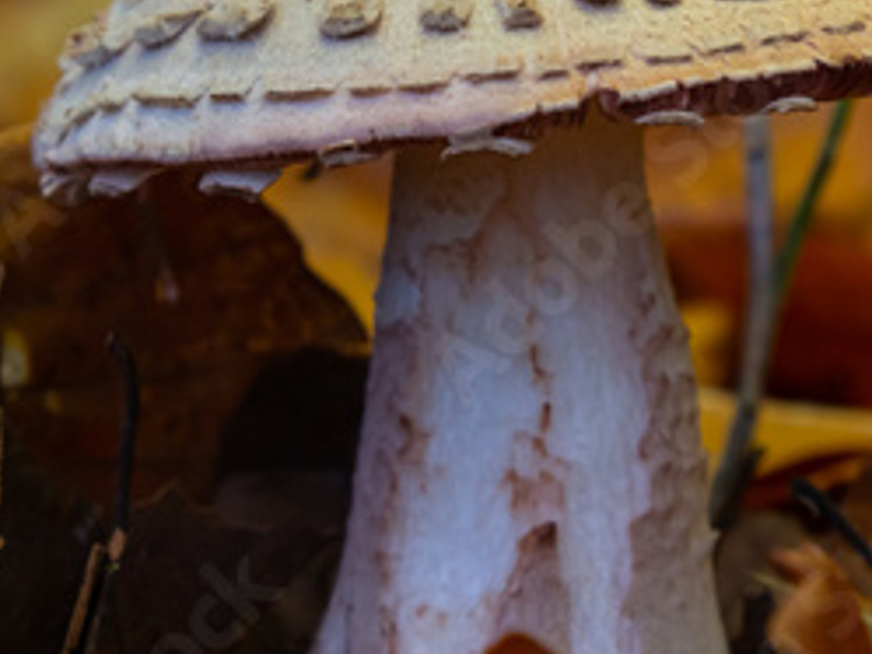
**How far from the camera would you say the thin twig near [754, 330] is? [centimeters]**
33.8 cm

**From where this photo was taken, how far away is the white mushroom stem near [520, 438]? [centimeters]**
29.2 cm

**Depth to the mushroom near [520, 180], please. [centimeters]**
28.7 cm

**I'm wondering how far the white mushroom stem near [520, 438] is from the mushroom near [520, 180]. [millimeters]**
27 mm

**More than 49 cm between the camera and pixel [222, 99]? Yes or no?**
no

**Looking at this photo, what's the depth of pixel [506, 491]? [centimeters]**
29.2 cm

